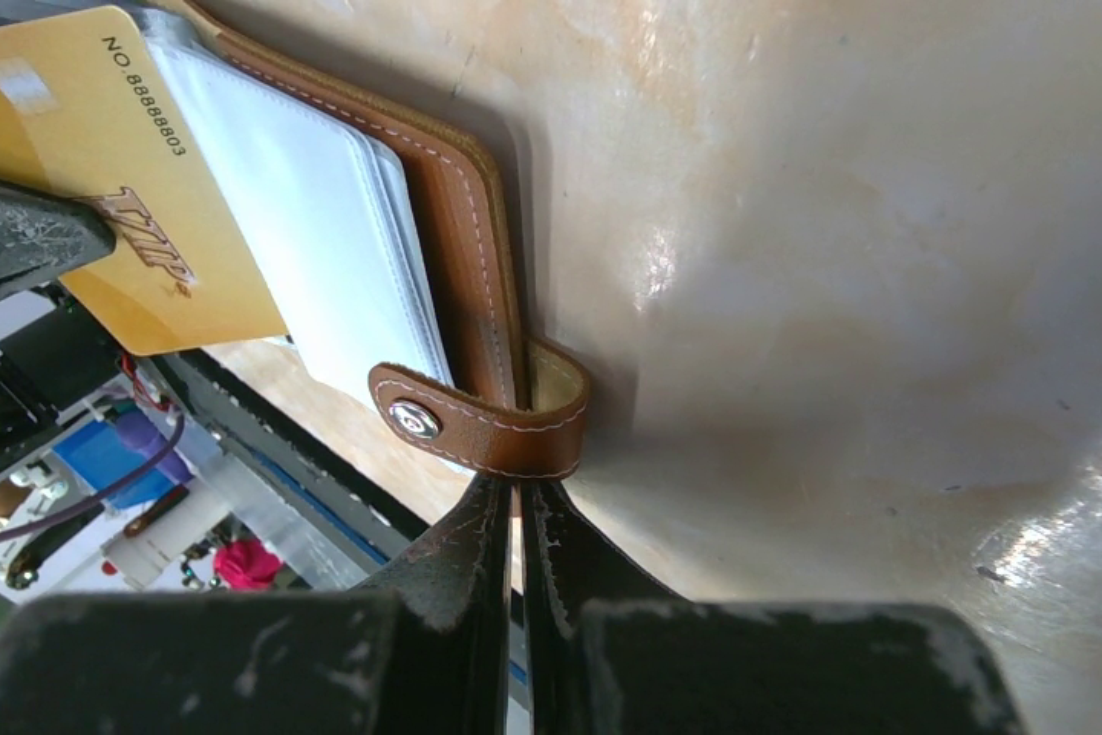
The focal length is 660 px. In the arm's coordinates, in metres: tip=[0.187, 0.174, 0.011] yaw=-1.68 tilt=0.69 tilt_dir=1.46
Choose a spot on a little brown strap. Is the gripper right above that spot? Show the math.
Little brown strap: at (521, 444)
Spot straight below the gripper: (527, 456)
Gap right in the image ~ 0.014 m
Gap up in the image ~ 0.037 m
Image right, in the arm's axes = (cos(yaw), sin(yaw)) = (cos(-1.68), sin(-1.68)) = (-0.109, -0.994)
Image up, in the arm's axes = (-sin(yaw), cos(yaw)) = (0.994, -0.109)
Move = gap right * image right + gap up * image up = 0.014 * (-0.109, -0.994) + 0.037 * (0.994, -0.109) = (0.035, -0.018) m
Goal = tip + move = (0.187, 0.174) + (0.035, -0.018) = (0.222, 0.156) m
Length of the move = sqrt(0.035**2 + (-0.018)**2) = 0.039 m
Lined up (within 0.02 m)? 0.039 >= 0.02, so no
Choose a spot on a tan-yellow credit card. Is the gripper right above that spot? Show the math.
Tan-yellow credit card: at (34, 100)
Spot straight below the gripper: (527, 456)
Gap right in the image ~ -0.101 m
Gap up in the image ~ 0.062 m
Image right, in the arm's axes = (cos(yaw), sin(yaw)) = (cos(-1.68), sin(-1.68)) = (-0.109, -0.994)
Image up, in the arm's axes = (-sin(yaw), cos(yaw)) = (0.994, -0.109)
Move = gap right * image right + gap up * image up = -0.101 * (-0.109, -0.994) + 0.062 * (0.994, -0.109) = (0.073, 0.094) m
Goal = tip + move = (0.187, 0.174) + (0.073, 0.094) = (0.260, 0.268) m
Length of the move = sqrt(0.073**2 + 0.094**2) = 0.119 m
Lined up (within 0.02 m)? 0.119 >= 0.02, so no
